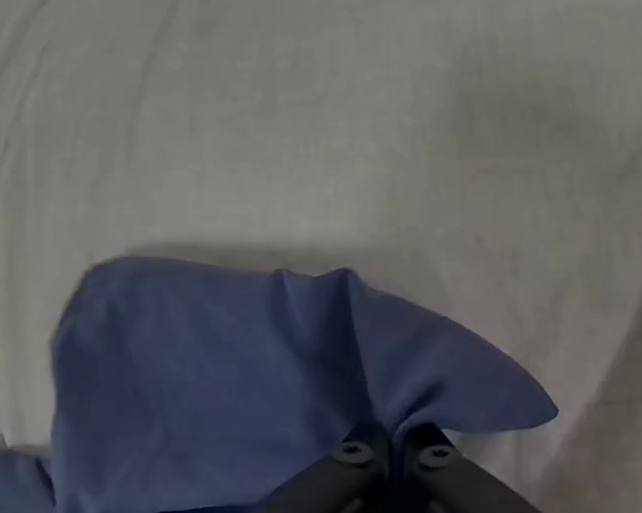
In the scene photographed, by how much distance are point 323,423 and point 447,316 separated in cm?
4.5

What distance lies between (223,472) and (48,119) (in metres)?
0.193

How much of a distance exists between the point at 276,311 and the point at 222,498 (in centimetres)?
6.1

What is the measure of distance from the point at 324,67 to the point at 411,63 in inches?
1.33

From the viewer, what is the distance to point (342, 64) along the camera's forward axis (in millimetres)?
164

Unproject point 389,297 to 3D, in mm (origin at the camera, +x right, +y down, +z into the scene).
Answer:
(17, 11, 118)

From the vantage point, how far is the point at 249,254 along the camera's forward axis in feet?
0.495

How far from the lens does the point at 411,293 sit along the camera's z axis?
5.11 inches

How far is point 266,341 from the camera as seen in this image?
12.8 cm

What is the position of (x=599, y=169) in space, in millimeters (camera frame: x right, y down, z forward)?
(85, -26, 121)

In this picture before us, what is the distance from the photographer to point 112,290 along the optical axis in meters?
0.148

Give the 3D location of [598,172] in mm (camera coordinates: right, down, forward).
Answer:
(84, -25, 121)

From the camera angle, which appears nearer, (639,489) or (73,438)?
(639,489)

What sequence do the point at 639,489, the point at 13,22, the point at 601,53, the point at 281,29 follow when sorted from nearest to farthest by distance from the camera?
1. the point at 639,489
2. the point at 601,53
3. the point at 281,29
4. the point at 13,22

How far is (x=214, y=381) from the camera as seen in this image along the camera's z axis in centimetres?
13.4

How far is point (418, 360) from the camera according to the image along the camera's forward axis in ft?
0.354

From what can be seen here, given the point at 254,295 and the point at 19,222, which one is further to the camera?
the point at 19,222

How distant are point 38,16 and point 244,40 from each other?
0.198 metres

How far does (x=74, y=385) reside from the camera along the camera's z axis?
0.146m

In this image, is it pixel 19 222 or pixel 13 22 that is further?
pixel 13 22

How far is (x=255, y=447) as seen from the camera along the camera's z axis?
5.11 inches

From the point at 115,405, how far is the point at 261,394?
2.20 inches

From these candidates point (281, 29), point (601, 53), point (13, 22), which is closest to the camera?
point (601, 53)
